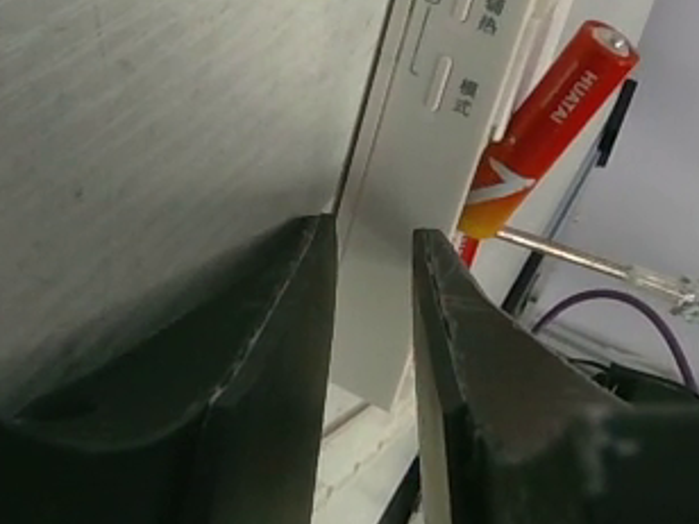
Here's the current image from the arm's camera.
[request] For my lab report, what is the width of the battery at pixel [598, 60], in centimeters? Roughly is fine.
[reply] 1 cm.
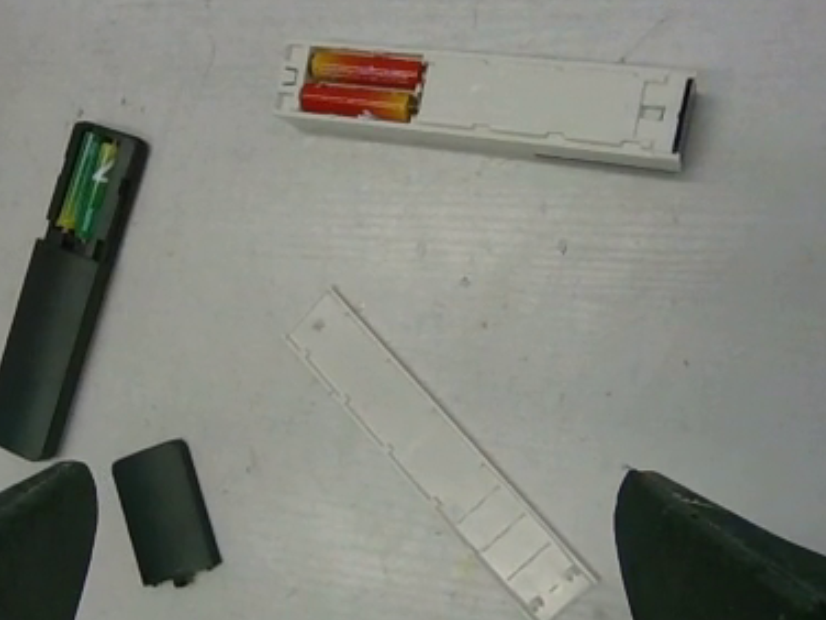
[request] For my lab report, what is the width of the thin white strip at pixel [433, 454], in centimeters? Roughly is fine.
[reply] 3 cm.
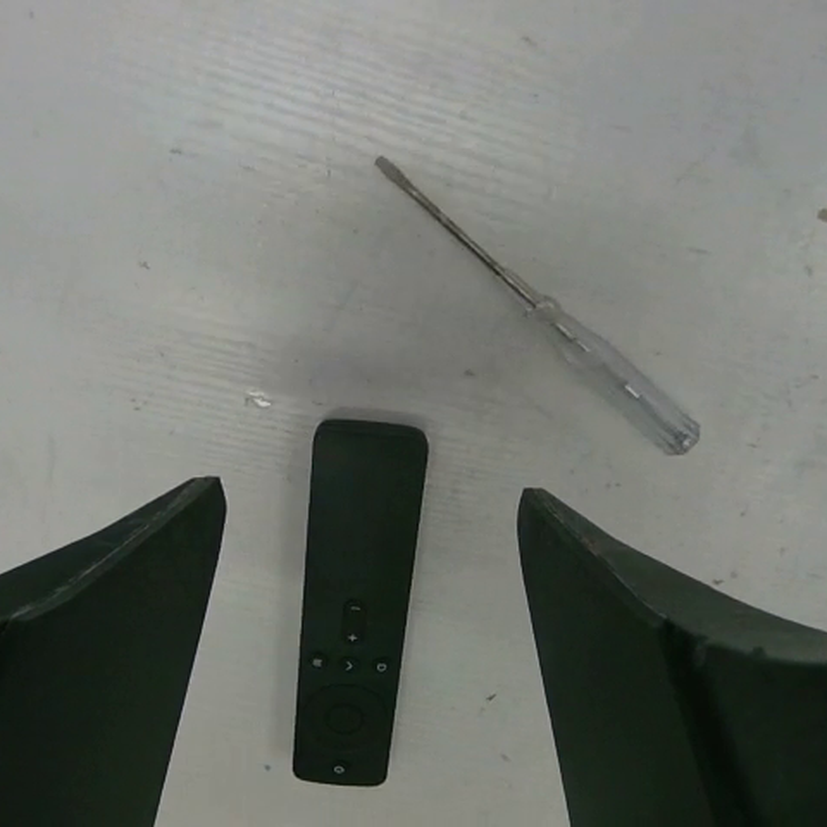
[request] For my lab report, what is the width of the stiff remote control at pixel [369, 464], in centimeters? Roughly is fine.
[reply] 4 cm.
